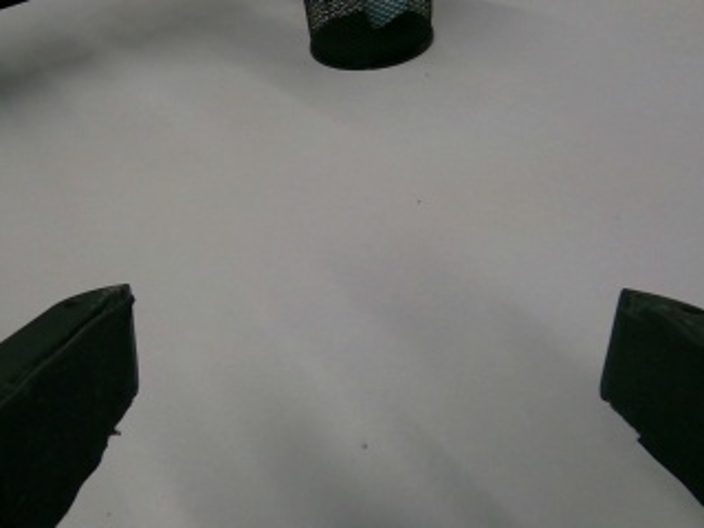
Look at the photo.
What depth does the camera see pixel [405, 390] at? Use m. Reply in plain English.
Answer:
Depth: 0.15 meters.
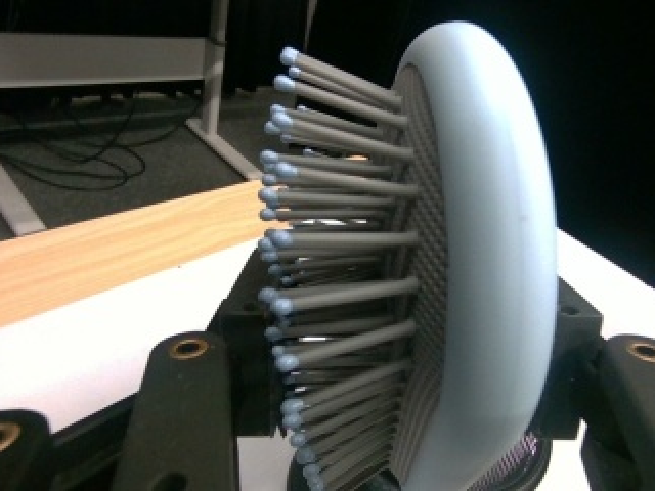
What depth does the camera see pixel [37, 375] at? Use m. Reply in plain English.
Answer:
Depth: 0.24 meters.
